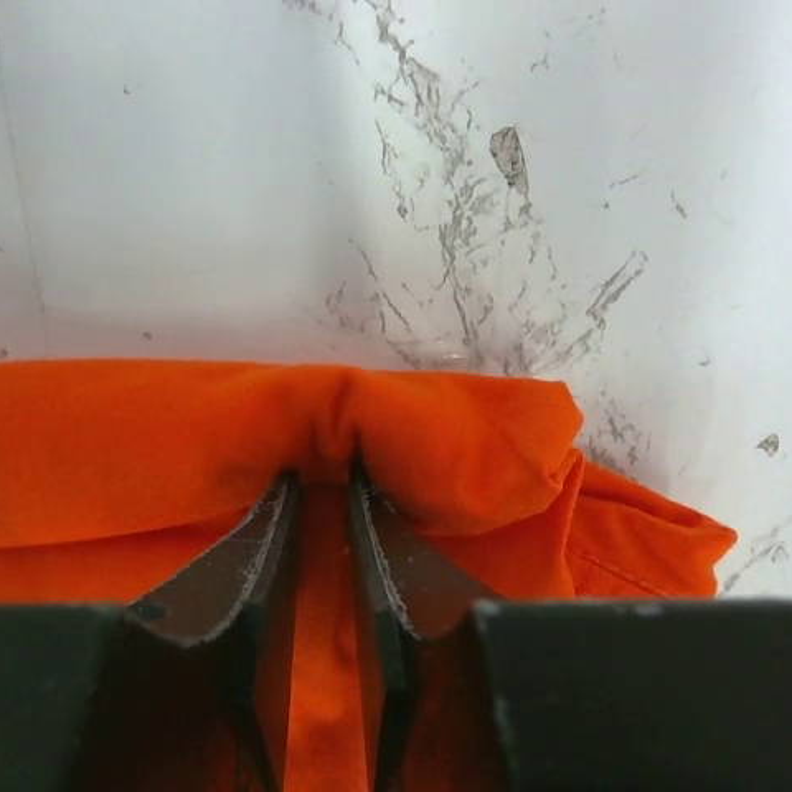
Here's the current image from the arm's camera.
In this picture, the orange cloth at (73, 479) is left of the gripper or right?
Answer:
left
